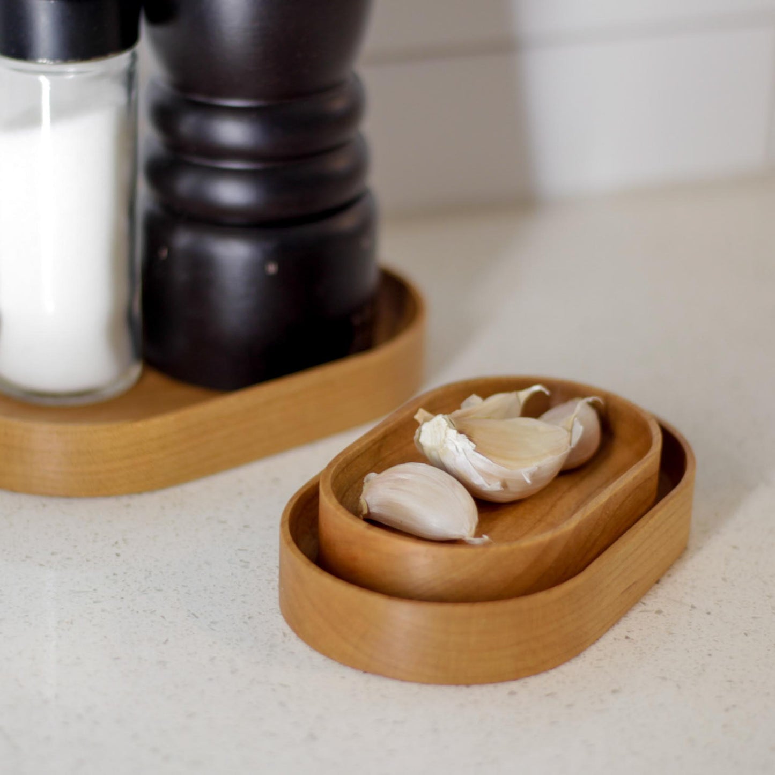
Prompt: depth of the small wooden tray @ <478, 623>
In millimetres, please.
Response: about 411 mm

Prompt: Not the length, the width: how wide is the small wooden tray @ <478, 623> (millimetres)?
Response: about 62 mm

